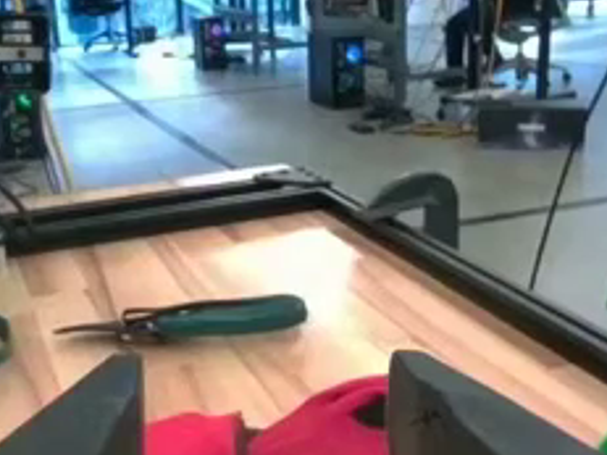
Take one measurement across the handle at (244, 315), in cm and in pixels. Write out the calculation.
Actual size ≈ 10.0 cm
Endpoints: (153, 325), (305, 310)
Size in pixels = √((305 − 153)² + (325 − 310)²) = 153 px
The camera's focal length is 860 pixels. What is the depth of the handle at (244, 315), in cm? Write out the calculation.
Distance from the camera = focal length × actual size / size in pixels = 860 × 10.0 / 153 = 56.2 cm
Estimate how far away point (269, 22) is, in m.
6.02
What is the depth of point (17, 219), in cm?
78.5
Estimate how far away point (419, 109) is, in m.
5.10
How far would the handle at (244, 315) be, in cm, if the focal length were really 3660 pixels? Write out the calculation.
Distance from the camera = focal length × actual size / size in pixels = 3660 × 10.0 / 153 = 239.2 cm
